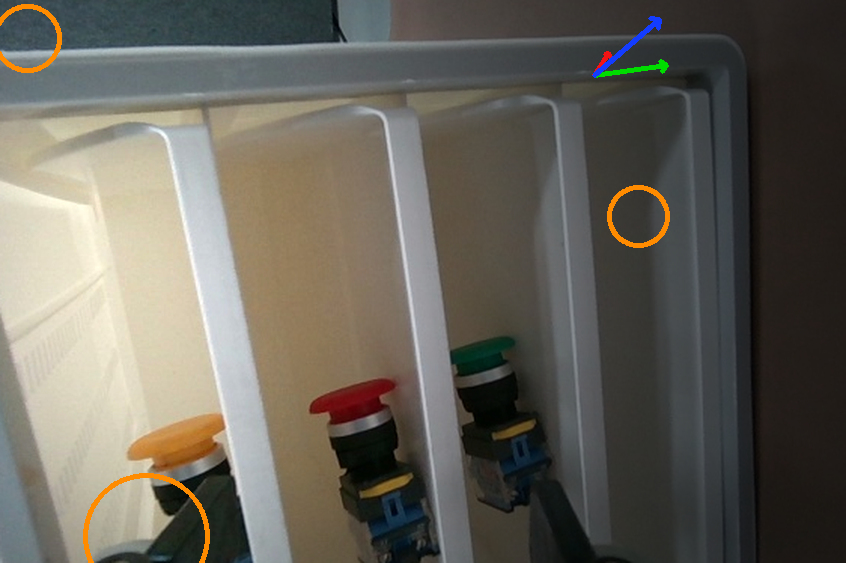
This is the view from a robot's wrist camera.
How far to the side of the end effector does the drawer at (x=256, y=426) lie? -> The side offset from the fingertips to the drawer at (x=256, y=426) works out to 0.038 metres to the left.
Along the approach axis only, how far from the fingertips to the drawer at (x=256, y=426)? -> Counting only the direction the gripper points, the drawer at (x=256, y=426) is ahead of the jaw tips by 0.013 metres.
